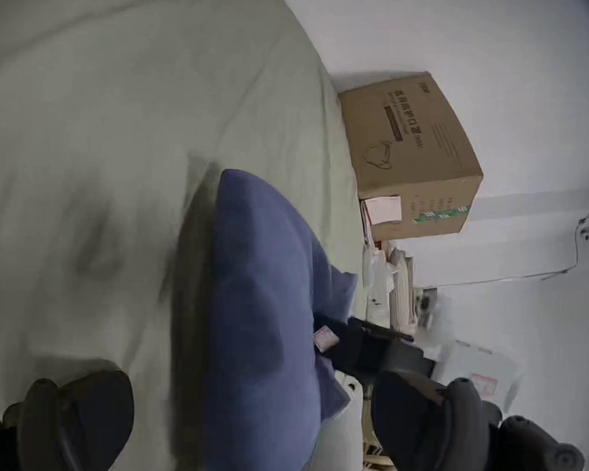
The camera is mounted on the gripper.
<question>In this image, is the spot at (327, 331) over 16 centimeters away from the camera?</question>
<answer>Yes</answer>
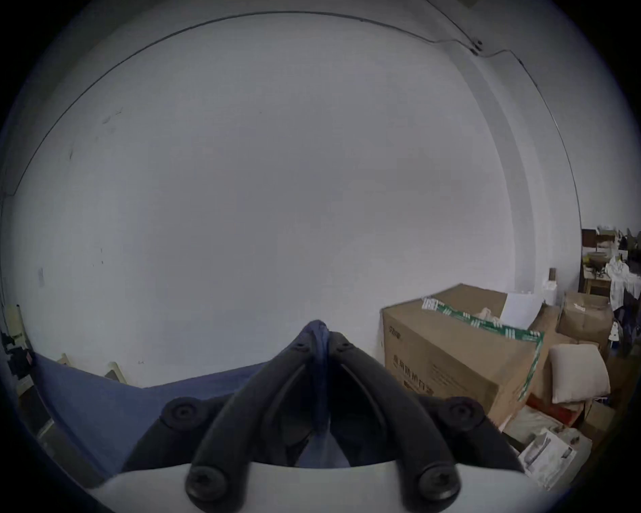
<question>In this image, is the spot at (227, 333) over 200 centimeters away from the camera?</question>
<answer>No</answer>
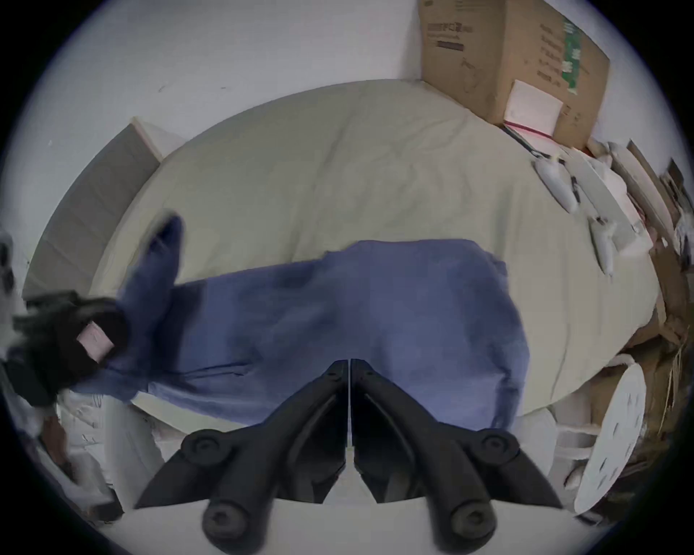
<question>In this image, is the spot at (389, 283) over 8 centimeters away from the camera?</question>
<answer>Yes</answer>
